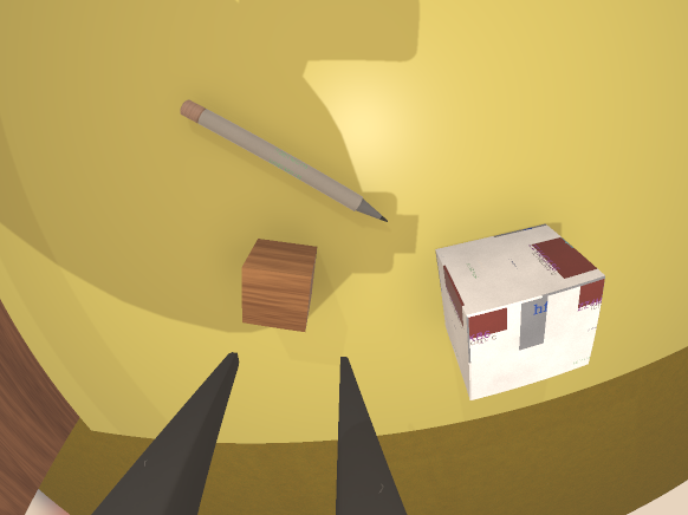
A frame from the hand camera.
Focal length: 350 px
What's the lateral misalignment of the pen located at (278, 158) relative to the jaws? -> left: 1.6 cm
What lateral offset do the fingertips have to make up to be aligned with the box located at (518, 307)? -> right: 9.7 cm
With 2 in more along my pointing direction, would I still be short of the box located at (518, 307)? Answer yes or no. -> no
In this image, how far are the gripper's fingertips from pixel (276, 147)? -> approximately 11.3 cm
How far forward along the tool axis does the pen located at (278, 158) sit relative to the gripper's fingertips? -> approximately 9.0 cm
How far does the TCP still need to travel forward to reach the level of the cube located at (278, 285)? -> approximately 6.6 cm
